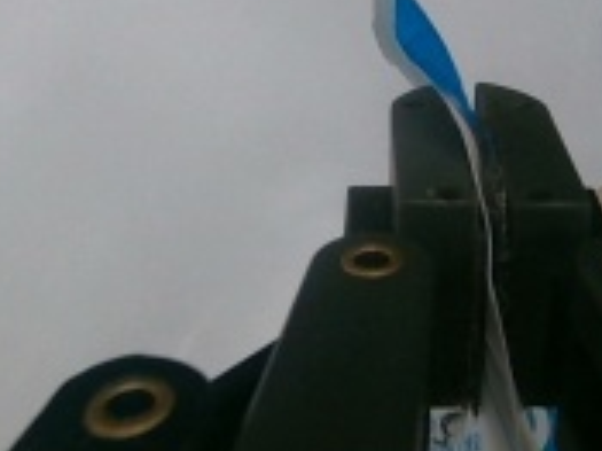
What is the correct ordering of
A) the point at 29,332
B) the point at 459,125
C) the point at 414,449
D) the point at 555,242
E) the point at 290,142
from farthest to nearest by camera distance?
the point at 290,142 → the point at 29,332 → the point at 459,125 → the point at 555,242 → the point at 414,449

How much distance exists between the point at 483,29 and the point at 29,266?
0.619ft

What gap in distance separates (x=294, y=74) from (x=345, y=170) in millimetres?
44

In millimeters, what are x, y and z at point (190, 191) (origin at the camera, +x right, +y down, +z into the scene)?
(-36, -12, 263)

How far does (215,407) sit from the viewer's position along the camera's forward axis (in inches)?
2.62

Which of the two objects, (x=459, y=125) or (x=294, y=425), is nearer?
(x=294, y=425)

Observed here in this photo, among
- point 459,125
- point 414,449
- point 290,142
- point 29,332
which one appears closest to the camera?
point 414,449

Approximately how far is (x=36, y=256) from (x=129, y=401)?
196mm

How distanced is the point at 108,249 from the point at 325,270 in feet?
0.610

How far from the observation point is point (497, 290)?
3.58 inches

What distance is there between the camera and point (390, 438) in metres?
0.057

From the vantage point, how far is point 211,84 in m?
0.278

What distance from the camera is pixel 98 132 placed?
0.269 meters

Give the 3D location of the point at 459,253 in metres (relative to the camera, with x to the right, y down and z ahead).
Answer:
(0.019, 0.003, 0.089)

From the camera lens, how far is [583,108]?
11.17 inches

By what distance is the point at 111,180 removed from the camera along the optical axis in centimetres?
26.3

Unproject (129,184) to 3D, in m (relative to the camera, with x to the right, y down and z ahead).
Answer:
(-0.057, -0.014, 0.263)

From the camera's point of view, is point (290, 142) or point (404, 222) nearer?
point (404, 222)

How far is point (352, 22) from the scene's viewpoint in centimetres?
29.2

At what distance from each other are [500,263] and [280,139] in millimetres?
187

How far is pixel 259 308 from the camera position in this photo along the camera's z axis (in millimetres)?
249

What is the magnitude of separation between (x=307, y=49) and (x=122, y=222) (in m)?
0.094

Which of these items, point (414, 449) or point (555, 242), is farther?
point (555, 242)
